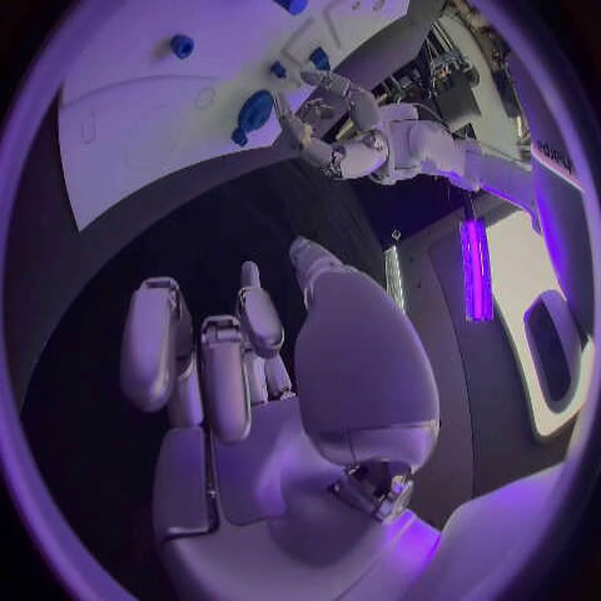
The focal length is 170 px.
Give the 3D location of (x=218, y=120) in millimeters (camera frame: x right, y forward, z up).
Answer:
(-100, 155, 183)

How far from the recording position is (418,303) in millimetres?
1933

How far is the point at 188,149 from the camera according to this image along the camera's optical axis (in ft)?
0.507

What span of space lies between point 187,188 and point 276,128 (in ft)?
0.680

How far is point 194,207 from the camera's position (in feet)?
0.893

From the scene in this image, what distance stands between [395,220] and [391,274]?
796mm

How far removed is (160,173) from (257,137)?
0.200 meters

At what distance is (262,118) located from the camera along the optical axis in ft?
0.629

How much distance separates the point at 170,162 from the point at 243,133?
0.115 meters

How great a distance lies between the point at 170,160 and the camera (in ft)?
0.470

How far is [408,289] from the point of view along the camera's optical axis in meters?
2.157

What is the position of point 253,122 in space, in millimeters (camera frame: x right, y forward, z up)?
(-63, 188, 207)

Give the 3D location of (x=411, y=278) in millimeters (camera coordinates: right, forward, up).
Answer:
(1721, 2201, 262)

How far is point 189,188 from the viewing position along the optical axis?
24.6 cm

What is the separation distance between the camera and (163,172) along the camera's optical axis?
14.5 centimetres

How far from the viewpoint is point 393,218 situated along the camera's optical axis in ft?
8.351
